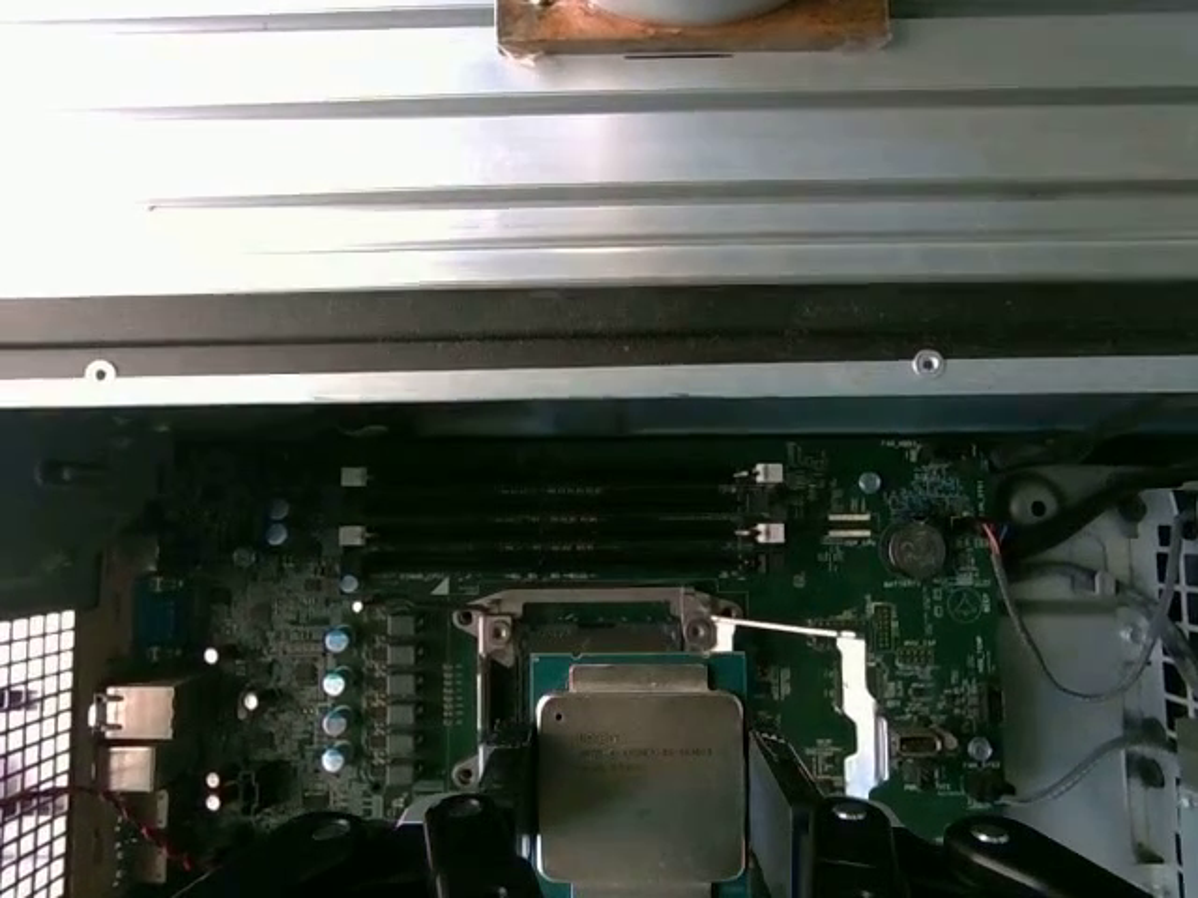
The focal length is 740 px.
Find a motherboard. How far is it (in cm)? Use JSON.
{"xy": [371, 599], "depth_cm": 26.6}
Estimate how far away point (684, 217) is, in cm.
29.9
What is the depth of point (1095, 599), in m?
0.278
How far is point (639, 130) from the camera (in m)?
0.301
